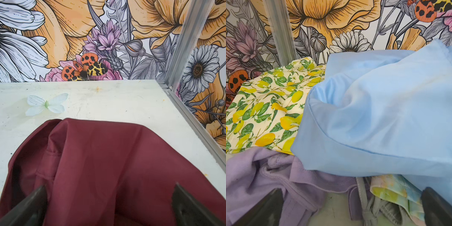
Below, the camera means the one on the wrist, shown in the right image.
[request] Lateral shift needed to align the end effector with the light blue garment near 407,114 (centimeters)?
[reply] 4 right
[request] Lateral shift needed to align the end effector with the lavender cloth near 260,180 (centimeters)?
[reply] 10 left
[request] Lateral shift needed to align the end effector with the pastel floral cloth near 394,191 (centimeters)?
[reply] 4 right
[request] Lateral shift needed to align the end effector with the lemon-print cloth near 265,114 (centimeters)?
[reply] 12 left
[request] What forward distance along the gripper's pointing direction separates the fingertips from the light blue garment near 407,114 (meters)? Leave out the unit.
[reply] 0.04
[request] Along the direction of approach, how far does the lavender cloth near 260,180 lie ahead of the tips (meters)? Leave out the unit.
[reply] 0.06
